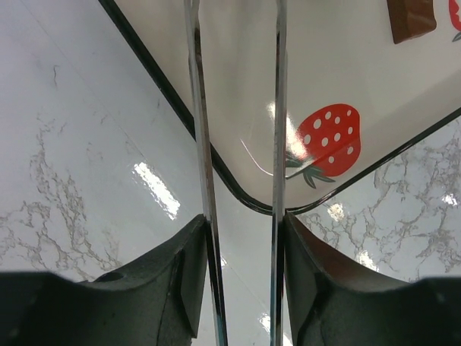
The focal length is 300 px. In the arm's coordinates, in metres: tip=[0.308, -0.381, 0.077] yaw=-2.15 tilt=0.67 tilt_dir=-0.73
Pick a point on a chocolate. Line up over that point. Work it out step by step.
Chocolate: at (412, 19)
Spot straight below the gripper: (236, 197)
Error right in the image ≈ 0.108 m
Error up in the image ≈ 0.109 m
Image right, in the arm's axes = (cos(yaw), sin(yaw)) = (cos(-2.15), sin(-2.15)) = (-0.547, -0.837)
Image up, in the arm's axes = (-sin(yaw), cos(yaw)) = (0.837, -0.547)
Move = error right × image right + error up × image up = 0.108 × (-0.547, -0.837) + 0.109 × (0.837, -0.547) = (0.032, -0.150) m
Target = tip + move = (0.308, -0.381) + (0.032, -0.150) = (0.340, -0.531) m
Distance to move = √(0.032² + (-0.150)²) = 0.153 m
Already lined up (within 0.02 m)? 0.153 ≥ 0.02, so no
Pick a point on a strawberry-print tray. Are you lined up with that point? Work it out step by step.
Strawberry-print tray: at (367, 95)
Spot straight below the gripper: (236, 197)
Error right in the image ≈ 0.090 m
Error up in the image ≈ 0.065 m
Image right, in the arm's axes = (cos(yaw), sin(yaw)) = (cos(-2.15), sin(-2.15)) = (-0.547, -0.837)
Image up, in the arm's axes = (-sin(yaw), cos(yaw)) = (0.837, -0.547)
Move = error right × image right + error up × image up = 0.090 × (-0.547, -0.837) + 0.065 × (0.837, -0.547) = (0.005, -0.111) m
Target = tip + move = (0.308, -0.381) + (0.005, -0.111) = (0.313, -0.492) m
Distance to move = √(0.005² + (-0.111)²) = 0.111 m
Lined up (within 0.02 m)? 0.111 ≥ 0.02, so no
